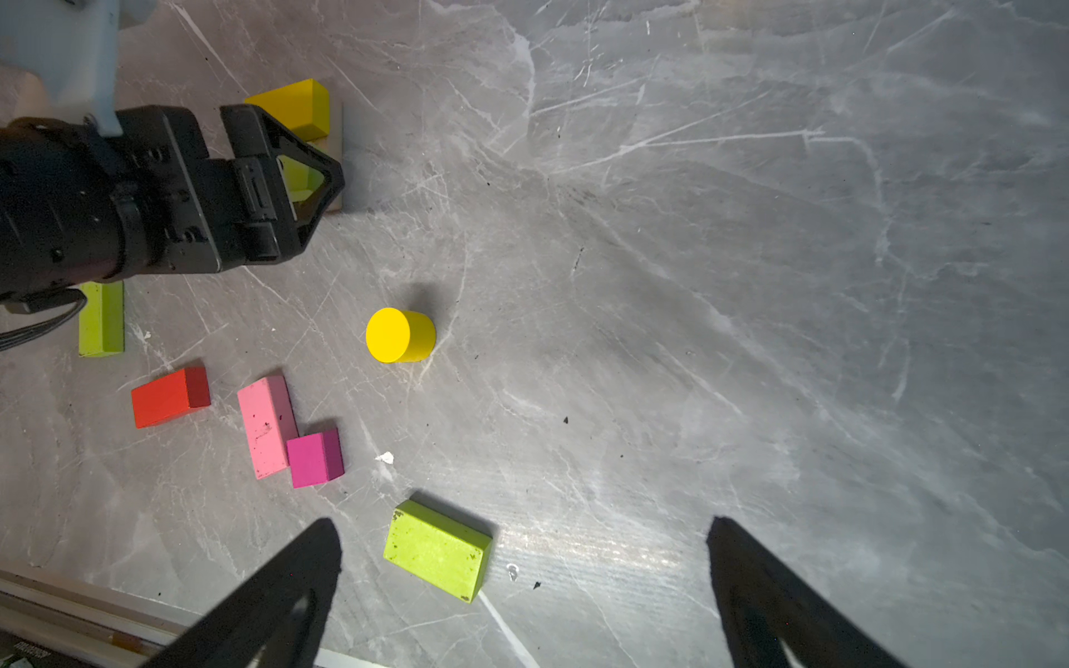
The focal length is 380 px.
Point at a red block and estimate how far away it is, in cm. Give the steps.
Location: (176, 395)
Edges: (163, 377), (177, 417)
Size in the image = sqrt((177 - 163)^2 + (417 - 377)^2) = 42 px
True size: about 3.1 cm
Distance from the camera = focal length * true size / size in the image = 380 * 3.1 / 42 = 28.0 cm
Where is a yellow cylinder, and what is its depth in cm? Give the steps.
Location: (402, 335)
Edges: (366, 335), (436, 335)
Size in the image = 436 - 366 = 70 px
True size: about 4.0 cm
Distance from the camera = focal length * true size / size in the image = 380 * 4.0 / 70 = 21.7 cm
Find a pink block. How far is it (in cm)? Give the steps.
Location: (265, 397)
Edges: (259, 380), (280, 470)
Size in the image = sqrt((280 - 259)^2 + (470 - 380)^2) = 92 px
True size: about 5.9 cm
Distance from the camera = focal length * true size / size in the image = 380 * 5.9 / 92 = 24.4 cm
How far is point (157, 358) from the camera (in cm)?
31.2
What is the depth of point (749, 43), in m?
0.201
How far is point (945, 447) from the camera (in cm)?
16.8
